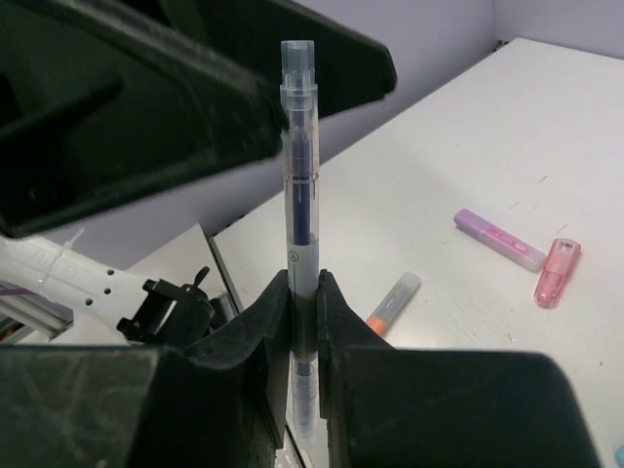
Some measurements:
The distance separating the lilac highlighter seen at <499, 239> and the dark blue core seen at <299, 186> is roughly 406 millimeters.
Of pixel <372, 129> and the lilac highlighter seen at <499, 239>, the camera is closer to the lilac highlighter seen at <499, 239>.
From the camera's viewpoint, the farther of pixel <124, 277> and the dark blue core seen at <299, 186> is pixel <124, 277>.
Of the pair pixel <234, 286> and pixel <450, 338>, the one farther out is pixel <234, 286>.
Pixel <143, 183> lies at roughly 88 millimeters from the camera.
